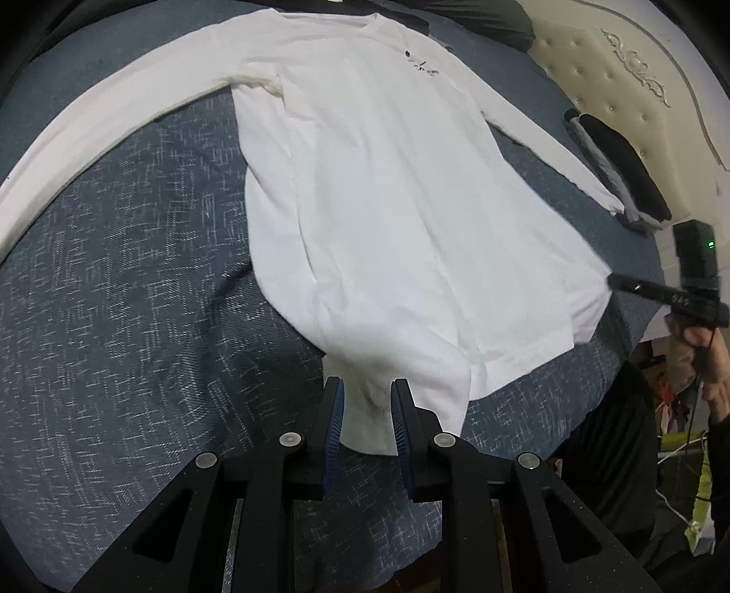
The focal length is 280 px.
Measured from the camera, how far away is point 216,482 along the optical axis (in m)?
0.060

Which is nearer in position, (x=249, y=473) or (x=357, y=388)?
(x=249, y=473)

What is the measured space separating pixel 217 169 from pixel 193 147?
0.119 ft

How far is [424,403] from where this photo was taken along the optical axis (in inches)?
6.46

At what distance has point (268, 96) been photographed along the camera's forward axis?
193 mm

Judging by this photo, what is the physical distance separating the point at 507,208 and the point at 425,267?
0.141 meters

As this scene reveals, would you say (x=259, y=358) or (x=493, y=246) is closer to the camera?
(x=259, y=358)

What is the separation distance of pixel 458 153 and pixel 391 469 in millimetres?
287

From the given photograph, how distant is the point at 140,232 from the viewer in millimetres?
137

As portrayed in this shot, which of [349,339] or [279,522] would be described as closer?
[279,522]

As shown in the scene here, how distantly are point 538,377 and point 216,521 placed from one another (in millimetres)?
244

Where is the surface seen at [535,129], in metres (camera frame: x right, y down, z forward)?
(0.329, -0.348, 0.383)

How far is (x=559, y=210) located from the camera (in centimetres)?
31.8

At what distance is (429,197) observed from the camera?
0.710 feet

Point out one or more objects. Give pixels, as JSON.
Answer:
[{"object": "bed", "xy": [114, 319]}]

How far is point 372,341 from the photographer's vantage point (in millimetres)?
162

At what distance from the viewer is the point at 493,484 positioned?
0.210 ft

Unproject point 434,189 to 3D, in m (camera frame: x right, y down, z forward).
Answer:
(0.060, -0.104, 0.221)
